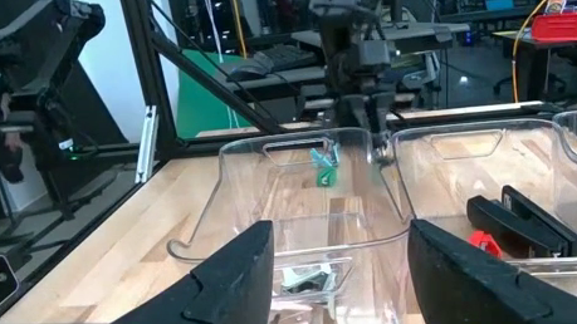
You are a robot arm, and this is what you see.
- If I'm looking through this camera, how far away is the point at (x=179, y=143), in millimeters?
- 794 mm.
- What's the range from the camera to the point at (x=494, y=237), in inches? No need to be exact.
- 15 in.
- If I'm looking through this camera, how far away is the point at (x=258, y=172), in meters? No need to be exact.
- 0.59 m.
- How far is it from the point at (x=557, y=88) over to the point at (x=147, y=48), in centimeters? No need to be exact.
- 359 cm.
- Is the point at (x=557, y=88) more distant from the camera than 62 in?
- Yes.
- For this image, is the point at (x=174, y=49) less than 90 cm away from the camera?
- Yes.
